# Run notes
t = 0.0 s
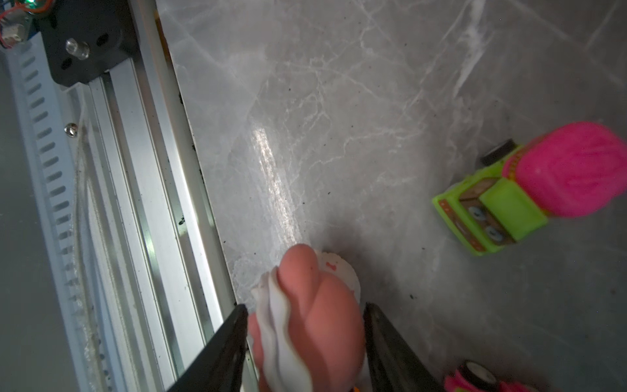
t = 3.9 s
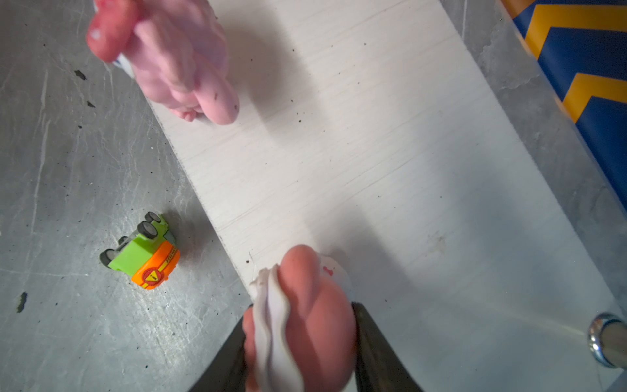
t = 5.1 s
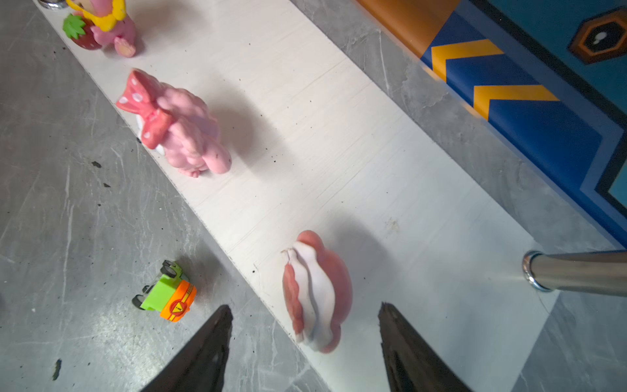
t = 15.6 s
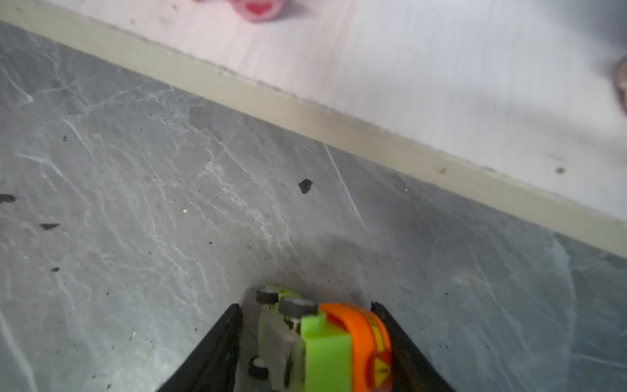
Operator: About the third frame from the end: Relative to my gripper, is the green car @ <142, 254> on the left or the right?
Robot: Left
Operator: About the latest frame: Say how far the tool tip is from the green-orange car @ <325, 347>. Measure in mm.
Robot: 35 mm
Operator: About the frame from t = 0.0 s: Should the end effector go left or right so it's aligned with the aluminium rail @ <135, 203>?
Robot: Left
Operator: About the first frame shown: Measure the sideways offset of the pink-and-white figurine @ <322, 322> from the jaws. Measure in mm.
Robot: 7 mm right
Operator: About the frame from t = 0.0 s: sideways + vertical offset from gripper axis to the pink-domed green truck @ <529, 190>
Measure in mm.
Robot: 77 mm right, then 54 mm up
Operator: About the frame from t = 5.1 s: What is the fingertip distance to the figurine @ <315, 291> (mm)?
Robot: 13 mm
